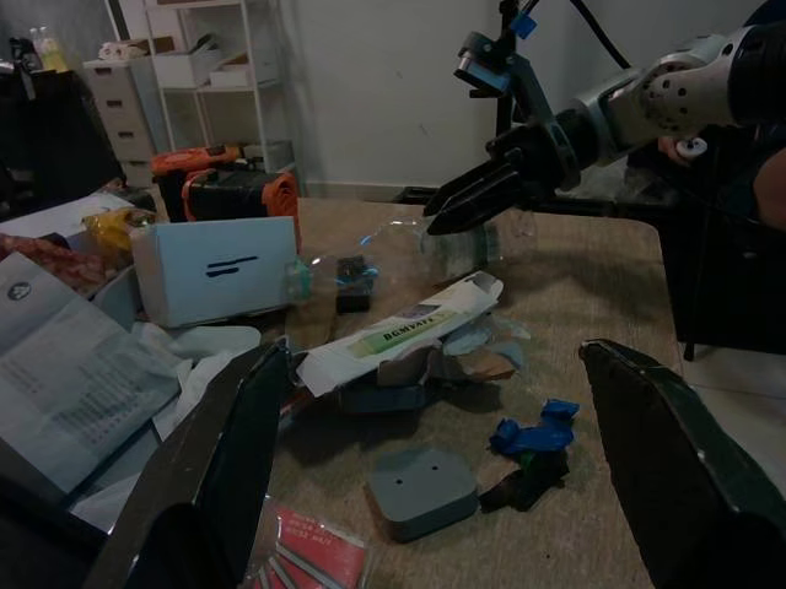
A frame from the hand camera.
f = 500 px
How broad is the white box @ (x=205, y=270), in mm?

About 66 mm

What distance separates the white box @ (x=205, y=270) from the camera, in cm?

About 33.8 cm

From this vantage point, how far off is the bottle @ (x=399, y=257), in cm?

About 41.2 cm

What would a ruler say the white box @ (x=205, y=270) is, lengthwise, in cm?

About 10.5 cm

